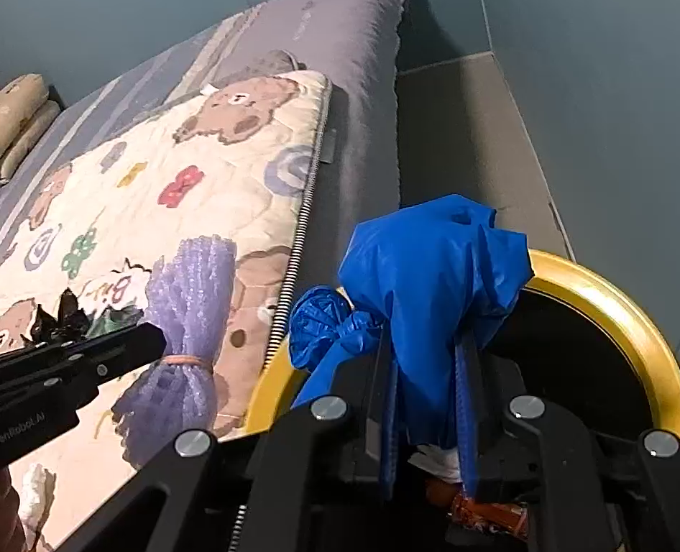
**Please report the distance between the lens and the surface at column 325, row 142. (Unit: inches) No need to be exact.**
23 in

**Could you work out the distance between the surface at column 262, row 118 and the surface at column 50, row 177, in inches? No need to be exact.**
28 in

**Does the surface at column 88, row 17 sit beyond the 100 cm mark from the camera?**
yes

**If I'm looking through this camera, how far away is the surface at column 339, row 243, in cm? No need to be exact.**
50 cm

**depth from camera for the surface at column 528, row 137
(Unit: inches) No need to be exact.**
45 in

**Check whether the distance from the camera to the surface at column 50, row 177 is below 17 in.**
no

